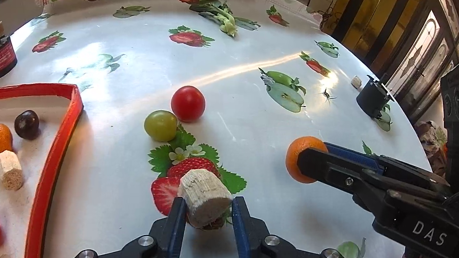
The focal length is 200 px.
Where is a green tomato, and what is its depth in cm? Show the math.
Pixel: (161, 124)
Edge pixels: (160, 110), (160, 141)
Apparent size = 141 - 110 = 31 px
Real size: about 2.6 cm
Distance from the camera = focal length * real size / apparent size = 200 * 2.6 / 31 = 16.8 cm
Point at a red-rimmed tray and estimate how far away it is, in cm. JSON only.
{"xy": [58, 104], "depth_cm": 15.8}
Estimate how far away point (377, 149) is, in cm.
24.4
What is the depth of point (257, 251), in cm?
7.3
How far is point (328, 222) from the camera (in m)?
0.16
